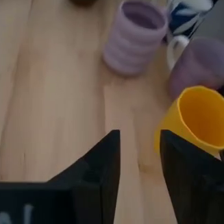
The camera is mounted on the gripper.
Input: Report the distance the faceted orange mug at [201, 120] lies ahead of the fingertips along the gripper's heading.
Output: About 204mm along the axis.
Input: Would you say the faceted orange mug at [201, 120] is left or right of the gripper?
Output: Right for the faceted orange mug at [201, 120].
